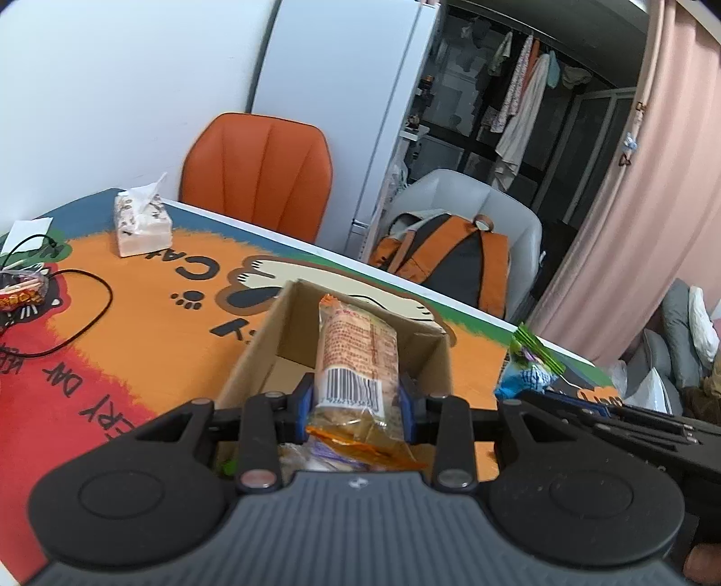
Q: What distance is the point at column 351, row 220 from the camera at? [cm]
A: Roughly 116.3 cm.
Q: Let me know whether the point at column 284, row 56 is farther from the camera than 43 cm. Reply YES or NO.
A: YES
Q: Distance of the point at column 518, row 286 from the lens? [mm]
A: I'd say 820 mm.
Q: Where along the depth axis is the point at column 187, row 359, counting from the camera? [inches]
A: The camera is 12.2 in from the point at column 187, row 359.
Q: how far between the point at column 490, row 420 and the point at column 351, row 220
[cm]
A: I'd say 111.9 cm.
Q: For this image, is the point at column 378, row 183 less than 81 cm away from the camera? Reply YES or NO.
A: NO
